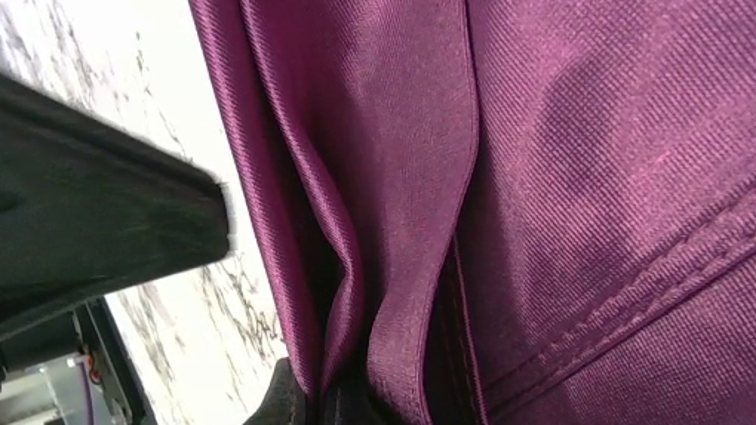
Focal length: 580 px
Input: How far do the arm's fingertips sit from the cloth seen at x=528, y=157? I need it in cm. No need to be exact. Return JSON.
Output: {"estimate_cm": 8}
